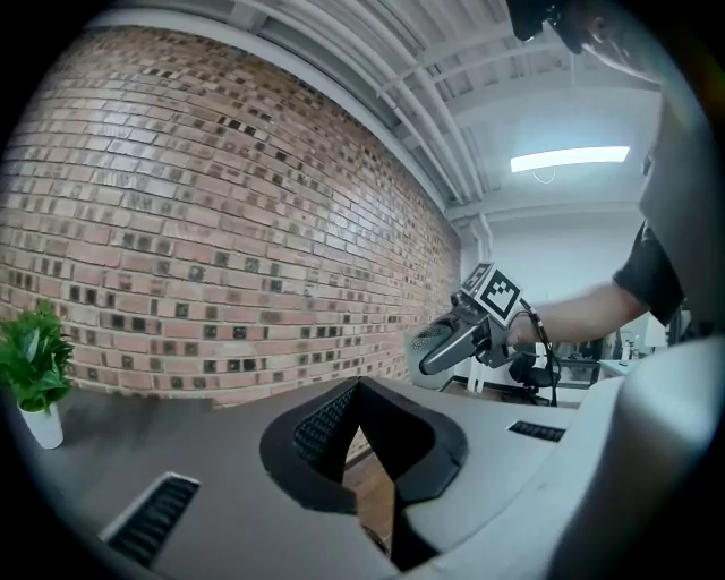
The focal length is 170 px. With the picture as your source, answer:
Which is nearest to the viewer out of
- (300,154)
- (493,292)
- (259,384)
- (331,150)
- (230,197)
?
(493,292)

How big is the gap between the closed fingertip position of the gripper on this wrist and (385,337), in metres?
1.017

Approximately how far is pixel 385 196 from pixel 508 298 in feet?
3.647

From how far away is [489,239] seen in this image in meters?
2.033

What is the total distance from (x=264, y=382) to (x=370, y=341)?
603 mm

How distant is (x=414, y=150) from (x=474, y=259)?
73.06 inches

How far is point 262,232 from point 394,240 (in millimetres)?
853

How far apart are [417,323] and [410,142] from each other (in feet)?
5.440

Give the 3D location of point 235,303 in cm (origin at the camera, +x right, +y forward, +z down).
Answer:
(-41.9, 49.8, 4.2)

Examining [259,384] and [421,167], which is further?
[421,167]

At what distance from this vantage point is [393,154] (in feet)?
3.871

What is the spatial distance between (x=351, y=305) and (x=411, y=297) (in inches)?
25.28

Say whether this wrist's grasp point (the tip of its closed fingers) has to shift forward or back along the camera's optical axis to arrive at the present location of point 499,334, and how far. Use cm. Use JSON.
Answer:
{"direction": "forward", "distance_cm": 8.4}

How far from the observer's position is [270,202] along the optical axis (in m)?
0.569

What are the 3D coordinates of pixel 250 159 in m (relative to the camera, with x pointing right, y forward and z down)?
(-0.420, 0.493, -0.505)

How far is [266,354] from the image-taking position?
1.870ft

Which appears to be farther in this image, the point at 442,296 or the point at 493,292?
the point at 442,296

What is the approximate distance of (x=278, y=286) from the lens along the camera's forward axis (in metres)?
0.607

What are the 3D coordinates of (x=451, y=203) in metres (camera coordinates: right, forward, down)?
(1.224, 2.001, -1.175)

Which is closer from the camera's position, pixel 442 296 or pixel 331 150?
pixel 331 150

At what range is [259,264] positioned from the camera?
55.6 cm

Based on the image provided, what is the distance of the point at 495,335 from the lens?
0.195 metres

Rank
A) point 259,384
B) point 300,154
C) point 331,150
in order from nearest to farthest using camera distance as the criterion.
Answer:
point 259,384 < point 300,154 < point 331,150

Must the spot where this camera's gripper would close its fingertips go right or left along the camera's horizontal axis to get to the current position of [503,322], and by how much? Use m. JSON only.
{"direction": "right", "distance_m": 0.183}

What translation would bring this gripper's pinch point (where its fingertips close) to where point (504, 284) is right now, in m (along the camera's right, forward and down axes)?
(0.189, 0.084, -0.061)

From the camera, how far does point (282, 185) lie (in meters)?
0.597

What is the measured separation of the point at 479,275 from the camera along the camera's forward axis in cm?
22.5
